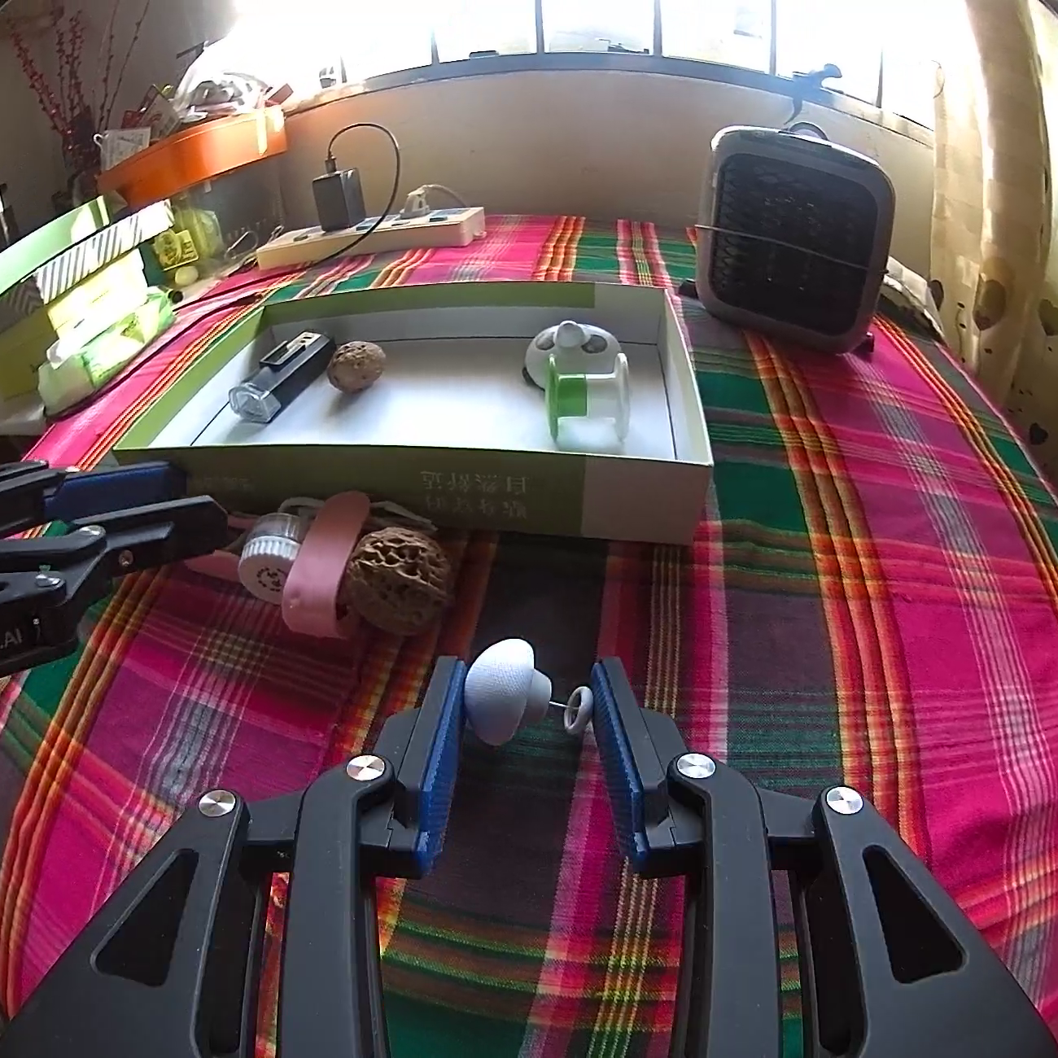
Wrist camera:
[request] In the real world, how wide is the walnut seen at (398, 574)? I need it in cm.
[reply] Close to 2.8 centimeters.
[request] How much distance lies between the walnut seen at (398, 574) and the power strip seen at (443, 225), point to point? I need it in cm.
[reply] They're about 40.7 centimeters apart.
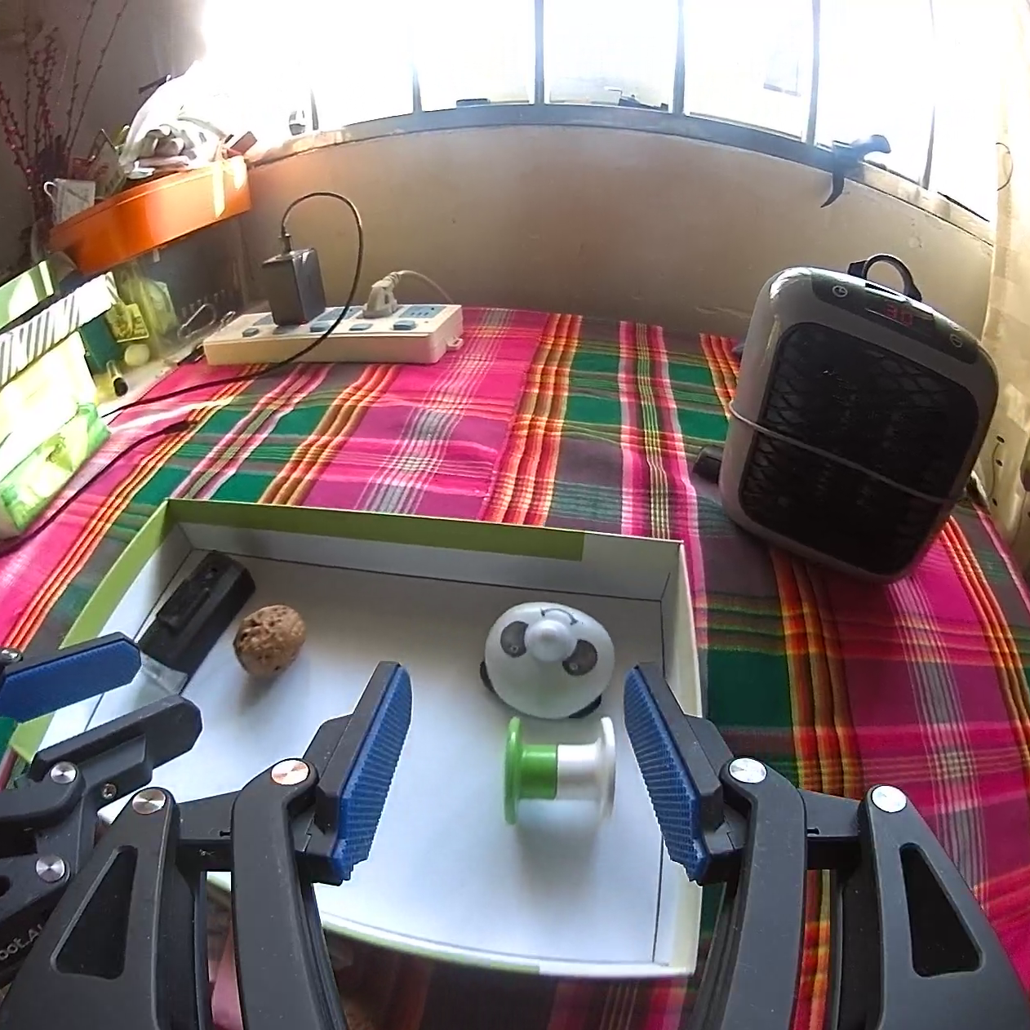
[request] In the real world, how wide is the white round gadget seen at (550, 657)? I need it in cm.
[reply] Close to 4.4 centimeters.
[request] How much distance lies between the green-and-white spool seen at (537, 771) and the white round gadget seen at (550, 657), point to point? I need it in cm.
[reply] They're about 4.2 centimeters apart.
